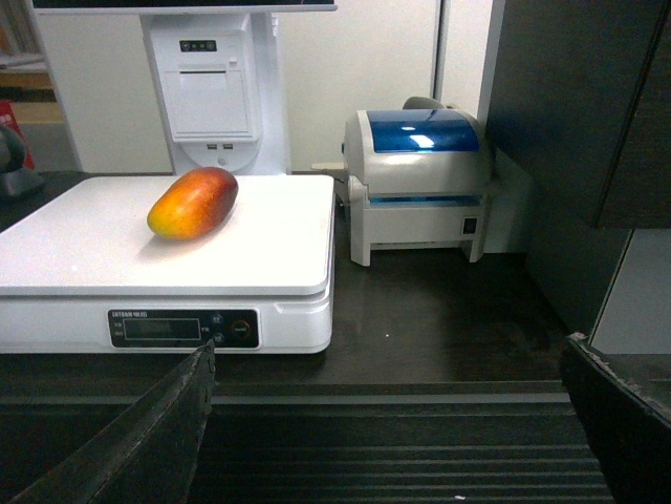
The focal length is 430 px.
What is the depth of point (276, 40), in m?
0.59
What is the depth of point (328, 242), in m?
0.43
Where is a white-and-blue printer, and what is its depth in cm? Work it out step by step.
Position in the image: (419, 184)
Edge pixels: (344, 183), (499, 177)
Size in the image = sqrt((499 - 344)**2 + (183 - 177)**2) = 155 px
Real size ~ 18.5 cm
Depth = focal length * real size / size in the image = 430 * 18.5 / 155 = 51.3 cm
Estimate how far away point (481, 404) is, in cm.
39.9
